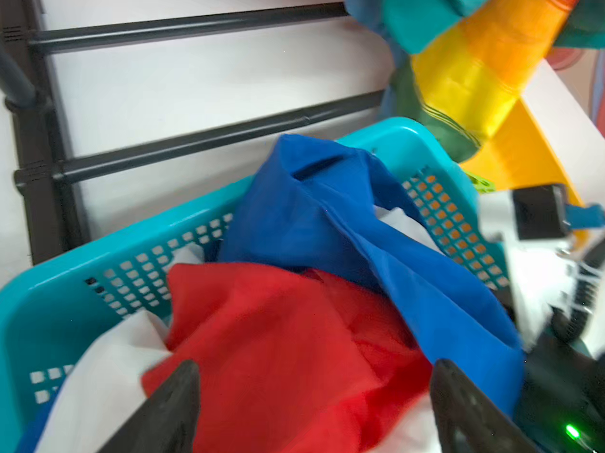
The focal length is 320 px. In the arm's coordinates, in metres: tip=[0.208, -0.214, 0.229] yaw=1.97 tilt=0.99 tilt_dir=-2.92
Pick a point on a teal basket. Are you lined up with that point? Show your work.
Teal basket: pixel (64, 303)
Where the gripper would land, going straight down: (247, 382)
Gap right in the image ≈ -0.128 m
Gap up in the image ≈ 0.042 m
Image right, in the arm's axes = (cos(yaw), sin(yaw)) = (cos(1.97), sin(1.97)) = (-0.389, 0.921)
Image up, in the arm's axes = (-sin(yaw), cos(yaw)) = (-0.921, -0.389)
Move = gap right × image right + gap up × image up = -0.128 × (-0.389, 0.921) + 0.042 × (-0.921, -0.389) = (0.011, -0.134) m
Goal = tip + move = (0.208, -0.214) + (0.011, -0.134) = (0.219, -0.348) m
Length of the move = √(0.011² + (-0.134)²) = 0.134 m
Lined up (within 0.02 m)? 0.134 ≥ 0.02, so no
